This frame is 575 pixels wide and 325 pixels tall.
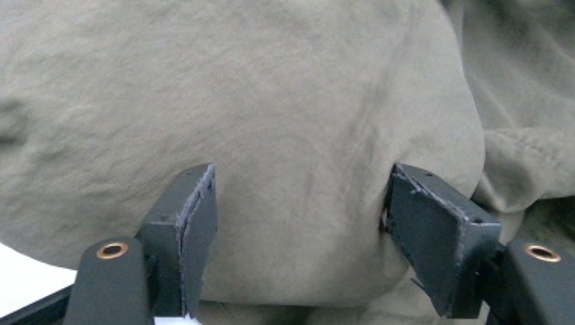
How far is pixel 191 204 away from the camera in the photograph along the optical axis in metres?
0.077

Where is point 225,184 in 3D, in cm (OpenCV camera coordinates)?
(-1.9, 0.7, 9.8)

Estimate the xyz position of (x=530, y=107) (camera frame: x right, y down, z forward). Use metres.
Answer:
(0.160, -0.036, 0.222)

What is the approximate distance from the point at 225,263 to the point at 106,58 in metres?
0.077

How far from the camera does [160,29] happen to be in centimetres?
11.2

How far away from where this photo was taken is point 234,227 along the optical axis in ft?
0.319

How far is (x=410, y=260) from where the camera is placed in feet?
0.292

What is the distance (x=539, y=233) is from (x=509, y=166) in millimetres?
49

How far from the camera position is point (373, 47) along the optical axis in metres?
0.118

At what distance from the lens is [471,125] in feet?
0.407

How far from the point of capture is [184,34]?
0.112m

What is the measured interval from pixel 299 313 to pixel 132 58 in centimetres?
11.9

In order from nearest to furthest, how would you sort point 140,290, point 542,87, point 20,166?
point 140,290 → point 20,166 → point 542,87

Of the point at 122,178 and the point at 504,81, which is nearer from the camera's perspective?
the point at 122,178

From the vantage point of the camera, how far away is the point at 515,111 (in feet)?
0.718

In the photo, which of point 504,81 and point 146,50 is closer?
point 146,50

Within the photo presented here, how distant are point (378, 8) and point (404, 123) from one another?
0.156 ft
